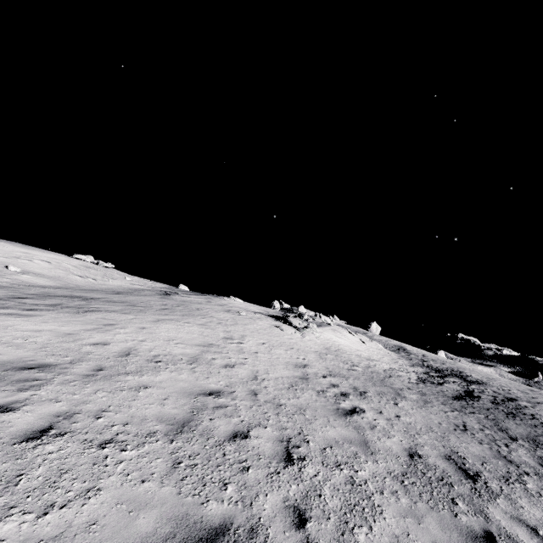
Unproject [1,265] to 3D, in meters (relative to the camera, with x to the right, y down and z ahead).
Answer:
(-15.47, -0.36, 15.55)

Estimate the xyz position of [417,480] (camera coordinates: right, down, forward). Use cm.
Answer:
(281, 404, 525)

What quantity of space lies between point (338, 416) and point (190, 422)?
4.16 metres

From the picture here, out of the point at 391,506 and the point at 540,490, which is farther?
the point at 540,490

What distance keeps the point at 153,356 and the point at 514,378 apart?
10579cm

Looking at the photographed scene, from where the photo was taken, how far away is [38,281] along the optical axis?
15.4m

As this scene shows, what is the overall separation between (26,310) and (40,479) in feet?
30.6

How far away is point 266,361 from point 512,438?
27.8ft

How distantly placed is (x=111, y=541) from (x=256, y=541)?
1.60m

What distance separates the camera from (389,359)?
20328 mm

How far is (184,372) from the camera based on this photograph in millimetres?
8062

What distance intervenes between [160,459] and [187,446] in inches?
21.7

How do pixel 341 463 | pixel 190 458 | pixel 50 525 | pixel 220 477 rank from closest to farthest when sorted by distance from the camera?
pixel 50 525 → pixel 220 477 → pixel 190 458 → pixel 341 463

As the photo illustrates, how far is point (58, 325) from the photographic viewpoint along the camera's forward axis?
926cm

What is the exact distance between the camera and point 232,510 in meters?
3.62

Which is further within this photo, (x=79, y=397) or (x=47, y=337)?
(x=47, y=337)

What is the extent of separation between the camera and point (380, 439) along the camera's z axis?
6703mm

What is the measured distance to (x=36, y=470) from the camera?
11.6 ft

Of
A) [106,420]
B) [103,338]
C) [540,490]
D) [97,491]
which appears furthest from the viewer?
[103,338]

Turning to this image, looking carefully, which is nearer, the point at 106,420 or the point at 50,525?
the point at 50,525

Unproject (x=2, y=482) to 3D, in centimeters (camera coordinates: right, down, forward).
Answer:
(-324, 255, 328)

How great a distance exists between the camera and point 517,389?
18750 millimetres

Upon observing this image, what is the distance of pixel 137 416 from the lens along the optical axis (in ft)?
17.4
